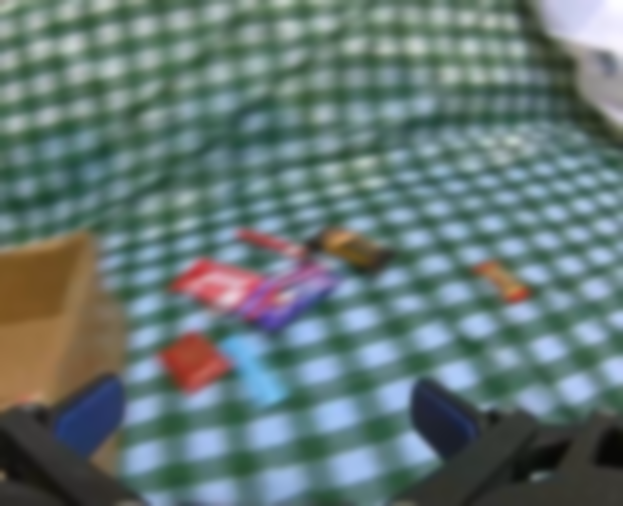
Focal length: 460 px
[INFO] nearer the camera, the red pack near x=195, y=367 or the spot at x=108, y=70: The red pack near x=195, y=367.
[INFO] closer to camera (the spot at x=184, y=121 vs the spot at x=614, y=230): The spot at x=614, y=230.
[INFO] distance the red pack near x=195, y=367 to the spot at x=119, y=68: 48.9cm.
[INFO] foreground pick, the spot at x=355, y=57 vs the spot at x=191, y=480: The spot at x=191, y=480.
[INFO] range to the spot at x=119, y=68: 63.9cm.
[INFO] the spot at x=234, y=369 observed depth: 44.3cm.
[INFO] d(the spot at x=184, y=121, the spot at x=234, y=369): 41.7cm.
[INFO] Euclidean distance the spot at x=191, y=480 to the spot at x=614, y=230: 62.0cm.
